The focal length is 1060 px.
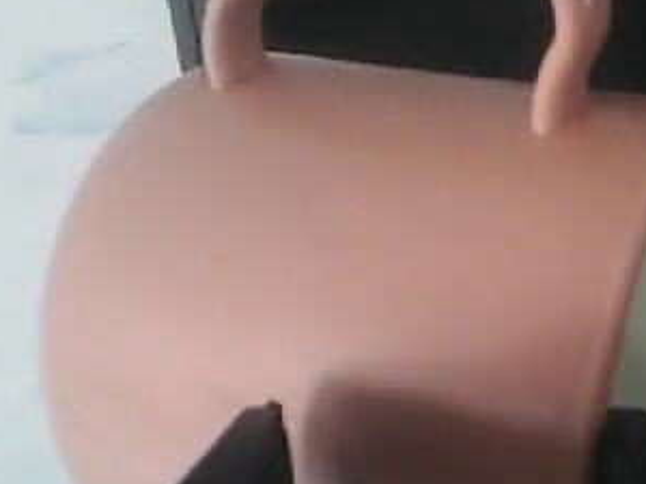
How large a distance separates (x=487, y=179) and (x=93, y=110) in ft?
1.308

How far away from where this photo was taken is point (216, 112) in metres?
0.152

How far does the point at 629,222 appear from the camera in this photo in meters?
0.112

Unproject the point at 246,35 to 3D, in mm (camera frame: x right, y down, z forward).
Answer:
(-11, -29, 149)

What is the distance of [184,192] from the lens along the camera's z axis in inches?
5.71

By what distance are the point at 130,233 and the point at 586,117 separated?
0.063 m

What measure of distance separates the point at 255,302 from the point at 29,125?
0.386 metres

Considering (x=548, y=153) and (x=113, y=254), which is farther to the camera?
(x=113, y=254)

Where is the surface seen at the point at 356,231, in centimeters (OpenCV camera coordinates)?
(0.4, -0.1, 12.9)

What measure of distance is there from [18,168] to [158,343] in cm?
35.8

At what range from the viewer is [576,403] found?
0.358 ft

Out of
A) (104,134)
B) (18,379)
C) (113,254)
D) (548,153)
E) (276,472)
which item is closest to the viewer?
(276,472)

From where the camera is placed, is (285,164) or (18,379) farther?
(18,379)

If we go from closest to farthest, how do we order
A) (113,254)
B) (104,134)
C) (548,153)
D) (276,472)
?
1. (276,472)
2. (548,153)
3. (113,254)
4. (104,134)

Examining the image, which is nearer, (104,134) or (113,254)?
(113,254)

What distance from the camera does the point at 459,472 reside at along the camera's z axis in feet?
0.383

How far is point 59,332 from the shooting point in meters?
0.152

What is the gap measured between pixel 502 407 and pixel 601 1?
0.157ft

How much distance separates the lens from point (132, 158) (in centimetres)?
15.4

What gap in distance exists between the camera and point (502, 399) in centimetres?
11.3

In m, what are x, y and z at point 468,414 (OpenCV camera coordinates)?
(0.016, 0.019, 0.116)

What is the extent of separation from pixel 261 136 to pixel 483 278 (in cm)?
4.2

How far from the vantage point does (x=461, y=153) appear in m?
0.129
